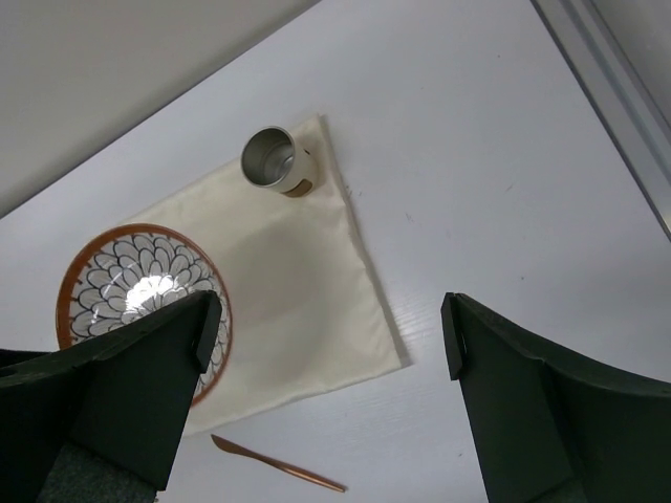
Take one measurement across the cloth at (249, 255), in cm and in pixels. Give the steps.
Physical size: about 35.5 cm
Endpoints: (222, 167), (294, 399)
Apparent size = sqrt((294 - 222)^2 + (399 - 167)^2) = 243 px
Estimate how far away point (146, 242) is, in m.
0.43
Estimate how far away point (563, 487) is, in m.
0.07
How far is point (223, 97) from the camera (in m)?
0.65
